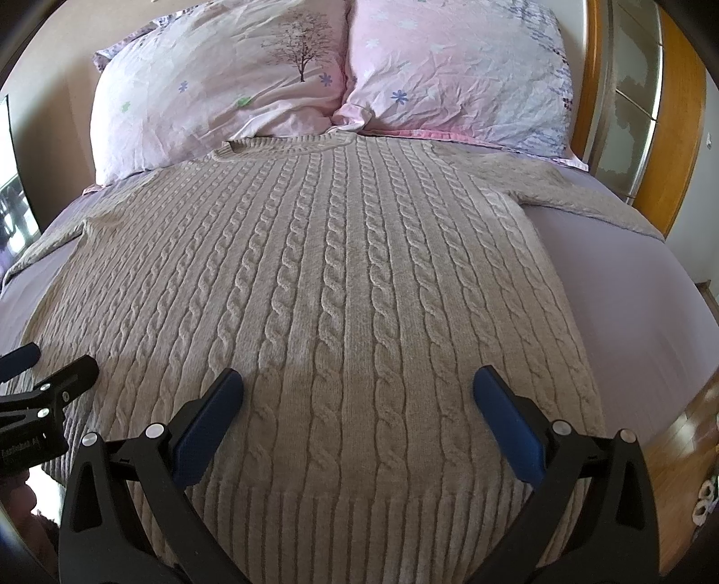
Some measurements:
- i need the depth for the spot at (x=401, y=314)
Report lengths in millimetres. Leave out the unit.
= 120
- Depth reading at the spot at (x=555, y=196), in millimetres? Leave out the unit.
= 254
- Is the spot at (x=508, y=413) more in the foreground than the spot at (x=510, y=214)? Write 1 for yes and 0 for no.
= 1
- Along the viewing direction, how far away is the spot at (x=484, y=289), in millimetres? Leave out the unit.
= 129
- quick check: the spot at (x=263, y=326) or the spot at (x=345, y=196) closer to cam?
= spot at (x=263, y=326)
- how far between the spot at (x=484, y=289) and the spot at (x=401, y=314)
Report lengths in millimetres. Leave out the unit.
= 45
